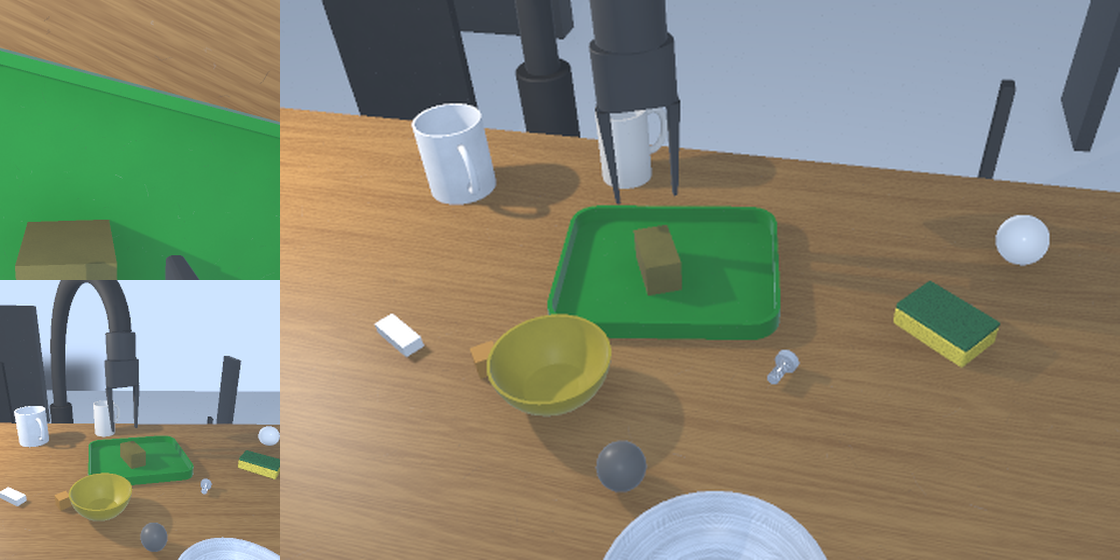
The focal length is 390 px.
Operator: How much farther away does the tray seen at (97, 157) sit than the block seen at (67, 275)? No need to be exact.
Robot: 32 mm
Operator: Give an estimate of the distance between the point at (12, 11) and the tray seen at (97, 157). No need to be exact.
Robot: 76 mm
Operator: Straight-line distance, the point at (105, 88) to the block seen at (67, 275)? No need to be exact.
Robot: 74 mm
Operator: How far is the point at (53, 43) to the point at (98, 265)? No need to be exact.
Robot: 96 mm
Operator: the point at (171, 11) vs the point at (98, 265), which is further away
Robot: the point at (171, 11)
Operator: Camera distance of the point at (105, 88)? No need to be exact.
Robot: 157 mm
